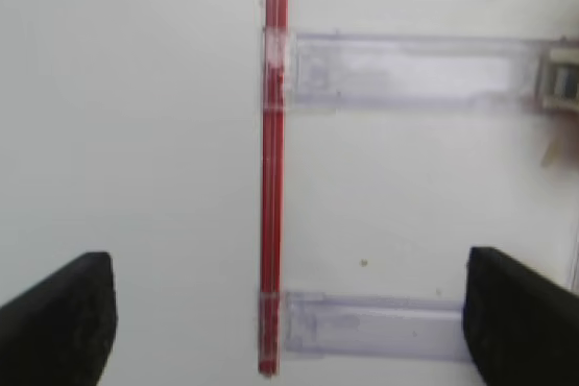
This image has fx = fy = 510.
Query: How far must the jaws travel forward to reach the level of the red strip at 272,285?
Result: 5.5 in
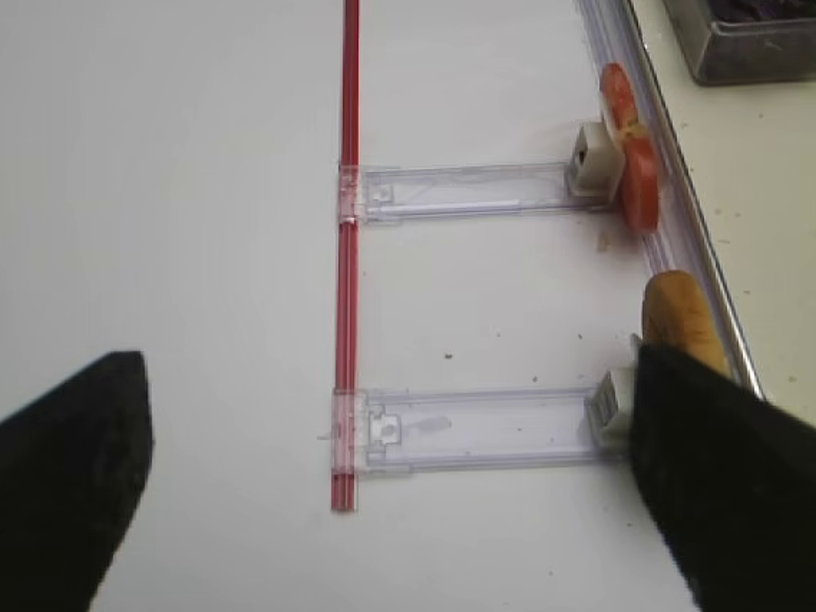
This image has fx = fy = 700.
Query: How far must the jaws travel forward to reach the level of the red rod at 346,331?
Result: 8.4 in
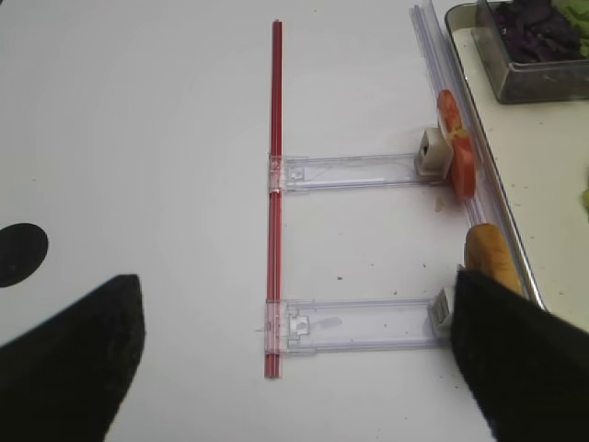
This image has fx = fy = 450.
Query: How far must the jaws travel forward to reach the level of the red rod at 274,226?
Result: 9.5 in
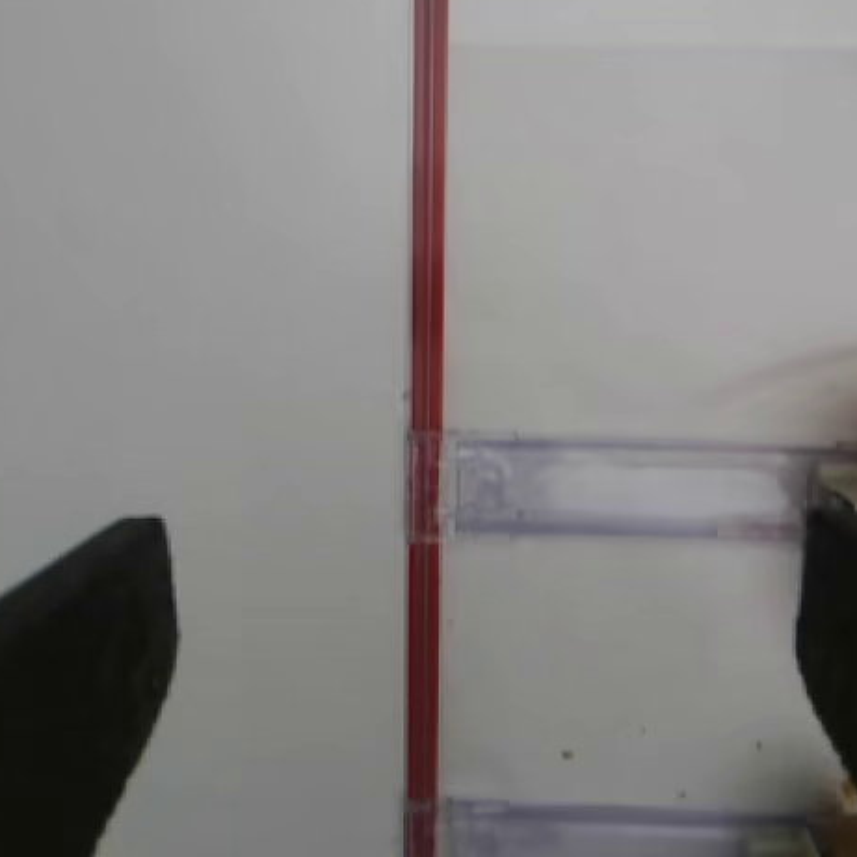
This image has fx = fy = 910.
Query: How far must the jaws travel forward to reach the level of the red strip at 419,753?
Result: 6.0 in
